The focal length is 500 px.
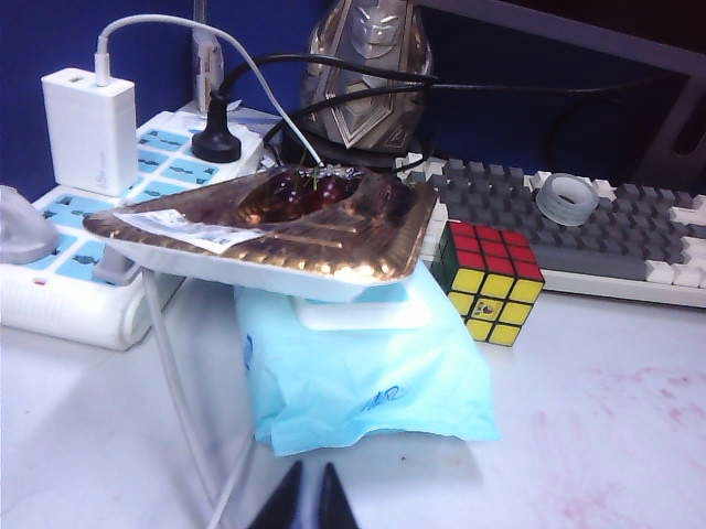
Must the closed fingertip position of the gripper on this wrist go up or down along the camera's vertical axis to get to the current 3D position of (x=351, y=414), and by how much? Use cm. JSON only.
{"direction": "down", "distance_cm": 2.9}

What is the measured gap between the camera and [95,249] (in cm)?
28.4

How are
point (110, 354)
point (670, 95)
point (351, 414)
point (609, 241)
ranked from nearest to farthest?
point (351, 414)
point (110, 354)
point (609, 241)
point (670, 95)

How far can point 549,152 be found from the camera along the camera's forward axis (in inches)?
22.55

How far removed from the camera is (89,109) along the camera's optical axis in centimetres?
30.0

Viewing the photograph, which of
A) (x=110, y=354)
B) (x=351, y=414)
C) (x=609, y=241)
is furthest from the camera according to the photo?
(x=609, y=241)

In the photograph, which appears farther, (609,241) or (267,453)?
(609,241)

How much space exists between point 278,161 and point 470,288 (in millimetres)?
254

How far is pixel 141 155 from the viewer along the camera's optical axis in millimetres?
383

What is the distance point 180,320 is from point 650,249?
368 mm

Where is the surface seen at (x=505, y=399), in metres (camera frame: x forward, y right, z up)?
(0.301, 0.086, -0.080)

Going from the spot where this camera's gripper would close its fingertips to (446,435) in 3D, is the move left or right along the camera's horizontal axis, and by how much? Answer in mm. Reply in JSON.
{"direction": "right", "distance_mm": 50}

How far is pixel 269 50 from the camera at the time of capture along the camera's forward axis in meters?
0.550

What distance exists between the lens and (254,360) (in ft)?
0.753

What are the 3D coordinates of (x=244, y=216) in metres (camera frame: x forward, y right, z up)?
(0.283, -0.067, 0.028)

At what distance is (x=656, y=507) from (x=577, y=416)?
60 millimetres

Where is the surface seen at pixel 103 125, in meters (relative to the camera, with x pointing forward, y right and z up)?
(0.305, -0.157, 0.085)

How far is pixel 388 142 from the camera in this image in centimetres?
48.3

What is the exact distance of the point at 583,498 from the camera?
10.07 inches

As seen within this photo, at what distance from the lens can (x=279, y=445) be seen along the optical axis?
213 mm

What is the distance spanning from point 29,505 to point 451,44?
510 millimetres

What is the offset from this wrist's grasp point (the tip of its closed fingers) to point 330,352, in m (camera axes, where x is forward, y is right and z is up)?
(0.136, -0.005, -0.002)

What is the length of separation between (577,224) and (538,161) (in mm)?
185

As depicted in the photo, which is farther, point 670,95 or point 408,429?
point 670,95

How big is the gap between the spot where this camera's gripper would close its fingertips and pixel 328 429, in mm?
130

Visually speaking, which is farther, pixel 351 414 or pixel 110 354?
pixel 110 354
